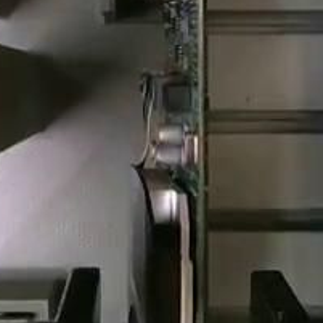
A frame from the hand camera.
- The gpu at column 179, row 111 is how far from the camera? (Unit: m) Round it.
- Looks like 0.17 m.
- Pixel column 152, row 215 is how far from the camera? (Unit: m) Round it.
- Looks like 0.17 m.
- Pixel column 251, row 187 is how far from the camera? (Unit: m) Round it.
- Looks like 0.26 m.
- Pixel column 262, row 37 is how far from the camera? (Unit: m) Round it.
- Looks like 0.25 m.
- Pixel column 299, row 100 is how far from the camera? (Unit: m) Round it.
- Looks like 0.25 m.
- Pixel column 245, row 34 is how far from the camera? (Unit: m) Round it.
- Looks like 0.25 m.
